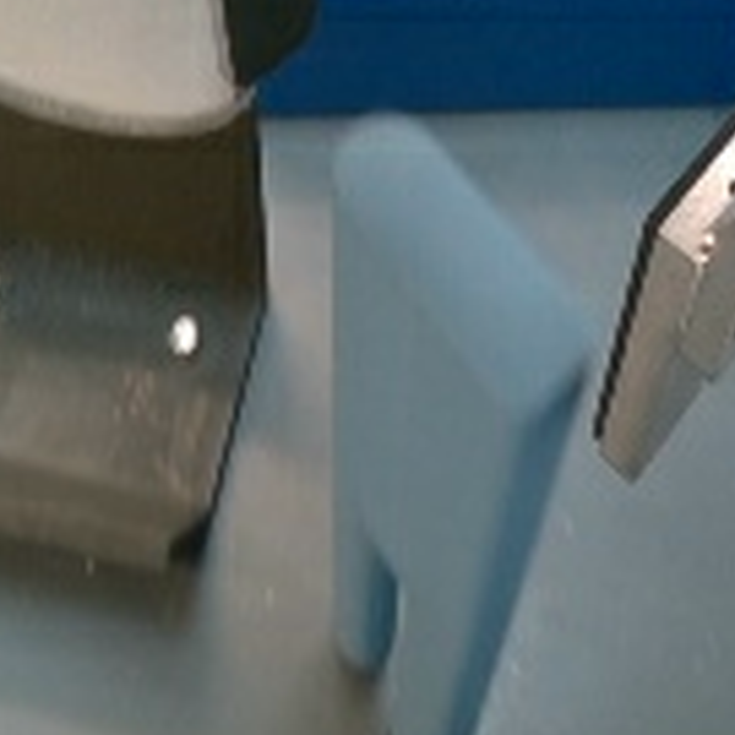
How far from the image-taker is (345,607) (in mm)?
243

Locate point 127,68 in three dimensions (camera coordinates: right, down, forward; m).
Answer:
(-0.106, -0.100, 0.379)

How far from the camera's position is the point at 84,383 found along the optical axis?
297 millimetres

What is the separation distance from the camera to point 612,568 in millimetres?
279

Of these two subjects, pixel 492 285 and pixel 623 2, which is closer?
pixel 492 285

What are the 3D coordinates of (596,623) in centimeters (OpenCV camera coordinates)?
(7.4, 6.2, 27.1)

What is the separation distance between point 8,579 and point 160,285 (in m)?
0.09

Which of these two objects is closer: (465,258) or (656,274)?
(656,274)

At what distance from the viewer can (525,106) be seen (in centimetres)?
37.4

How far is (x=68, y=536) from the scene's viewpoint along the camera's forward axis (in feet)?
0.79

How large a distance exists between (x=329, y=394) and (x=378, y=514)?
117mm

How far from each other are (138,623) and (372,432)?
0.13 meters

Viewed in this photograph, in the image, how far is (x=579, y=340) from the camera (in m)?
0.13

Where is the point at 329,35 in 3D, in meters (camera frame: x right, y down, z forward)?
(-0.015, -0.101, 0.344)

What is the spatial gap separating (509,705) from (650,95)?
222 millimetres

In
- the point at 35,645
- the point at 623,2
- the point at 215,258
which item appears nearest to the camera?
the point at 35,645

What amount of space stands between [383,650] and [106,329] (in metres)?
0.13

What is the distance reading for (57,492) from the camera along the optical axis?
258 millimetres

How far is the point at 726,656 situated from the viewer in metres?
0.27

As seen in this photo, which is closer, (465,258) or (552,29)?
(465,258)

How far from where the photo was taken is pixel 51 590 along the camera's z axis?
0.27m

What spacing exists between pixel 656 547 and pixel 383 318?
0.563ft

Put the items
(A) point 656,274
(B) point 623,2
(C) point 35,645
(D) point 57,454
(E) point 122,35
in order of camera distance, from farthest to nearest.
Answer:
(E) point 122,35 → (B) point 623,2 → (D) point 57,454 → (C) point 35,645 → (A) point 656,274
